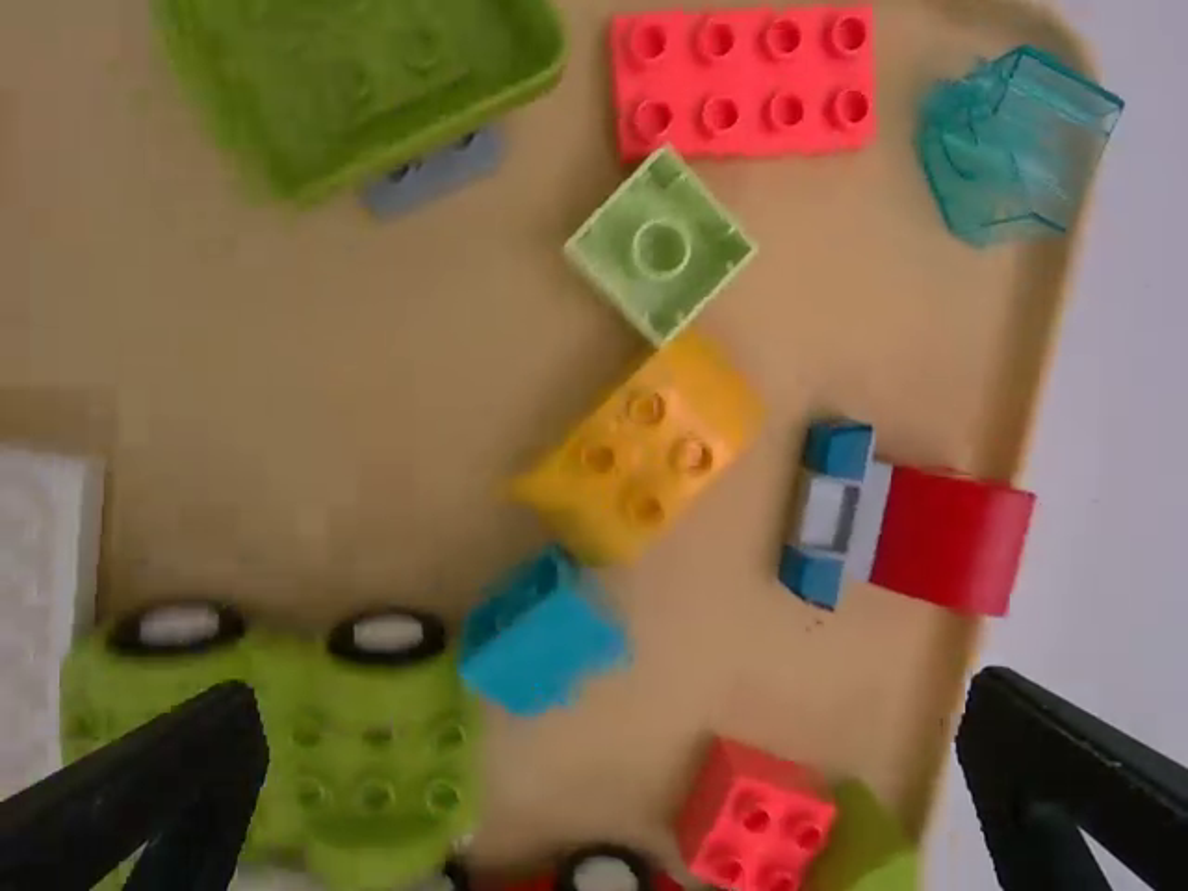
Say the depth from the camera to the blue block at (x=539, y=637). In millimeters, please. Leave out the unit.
171
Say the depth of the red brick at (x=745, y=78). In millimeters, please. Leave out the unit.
171
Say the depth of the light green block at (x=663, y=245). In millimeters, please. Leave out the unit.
165
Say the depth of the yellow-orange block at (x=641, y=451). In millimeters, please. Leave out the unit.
173
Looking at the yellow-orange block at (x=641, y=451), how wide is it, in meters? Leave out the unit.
0.033
